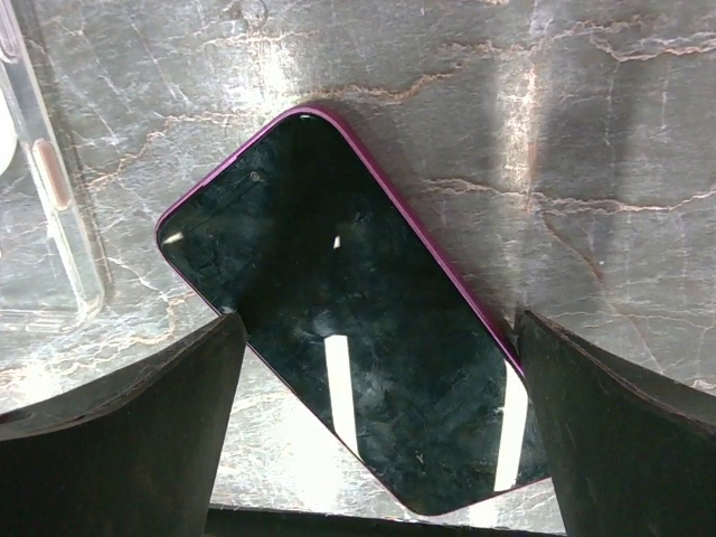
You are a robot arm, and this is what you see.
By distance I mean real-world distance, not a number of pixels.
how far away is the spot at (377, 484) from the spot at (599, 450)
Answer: The distance is about 117 millimeters.
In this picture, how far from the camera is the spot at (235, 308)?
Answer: Roughly 155 millimeters from the viewpoint.
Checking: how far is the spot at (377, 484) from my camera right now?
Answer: The spot at (377, 484) sits about 190 millimeters away.
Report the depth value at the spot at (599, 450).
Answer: Looks like 92 millimeters.
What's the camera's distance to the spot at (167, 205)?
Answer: The depth is 151 millimeters.
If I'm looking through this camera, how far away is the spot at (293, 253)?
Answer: About 142 millimeters.
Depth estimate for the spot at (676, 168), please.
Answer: 122 millimeters.
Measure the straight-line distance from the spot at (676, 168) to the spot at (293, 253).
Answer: I get 107 millimeters.
